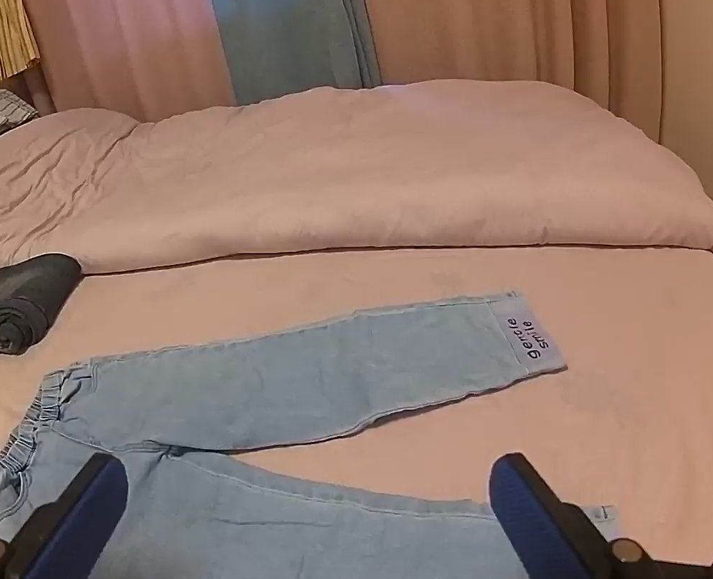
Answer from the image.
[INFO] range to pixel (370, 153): 81.4 centimeters
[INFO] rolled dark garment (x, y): (26, 303)
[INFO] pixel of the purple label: (529, 335)
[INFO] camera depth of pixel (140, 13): 112.1 centimeters
